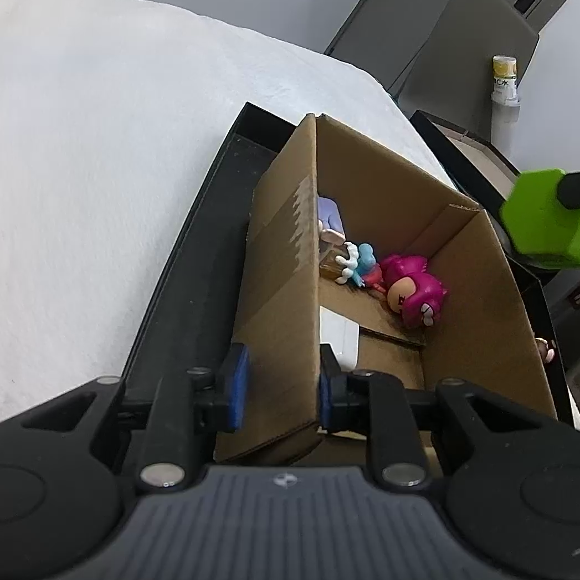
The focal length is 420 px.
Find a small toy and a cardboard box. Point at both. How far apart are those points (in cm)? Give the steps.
Small toy: pixel (415, 295), depth ~ 27.6 cm
Cardboard box: pixel (397, 208), depth ~ 28.8 cm
Difference in the image plane ~ 6.3 cm
Depth difference = 28.8 - 27.6 = 1.2 cm
Straight-line distance = sqrt(difference in the image plane**2 + depth difference**2) = sqrt(6.3**2 + 1.2**2) = 6.4 cm
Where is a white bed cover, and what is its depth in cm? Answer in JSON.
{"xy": [34, 140], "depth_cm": 25.1}
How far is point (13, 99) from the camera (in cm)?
26.2
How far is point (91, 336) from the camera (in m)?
0.19
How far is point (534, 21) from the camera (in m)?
0.87
